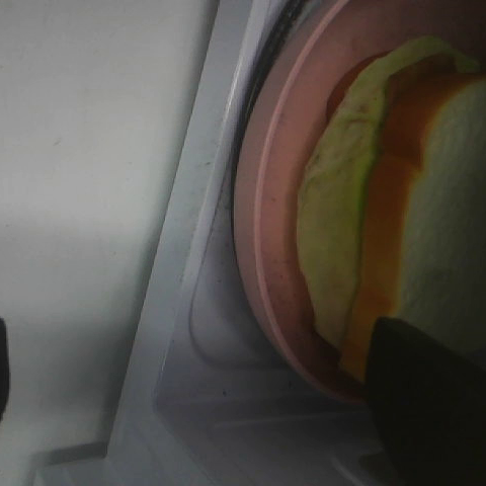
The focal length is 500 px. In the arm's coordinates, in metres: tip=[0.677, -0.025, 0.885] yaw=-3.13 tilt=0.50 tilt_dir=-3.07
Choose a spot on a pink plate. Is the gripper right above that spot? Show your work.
Pink plate: pixel (344, 32)
Going straight down, the gripper lands at: (41, 205)
Error right in the picture: about 0.122 m
Error up in the picture: about 0.076 m
Picture right, in the arm's axes = (cos(yaw), sin(yaw)) = (cos(-3.13), sin(-3.13)) = (-1.000, -0.012)
Picture up, in the arm's axes = (-sin(yaw), cos(yaw)) = (0.012, -1.000)
Move = error right * picture right + error up * picture up = 0.122 * (-1.000, -0.012) + 0.076 * (0.012, -1.000) = (-0.121, -0.077) m
Target = tip + move = (0.677, -0.025) + (-0.121, -0.077) = (0.556, -0.102) m
Distance to move = sqrt((-0.121)^2 + (-0.077)^2) = 0.143 m
Lined up (within 0.02 m)? 0.143 >= 0.02, so no
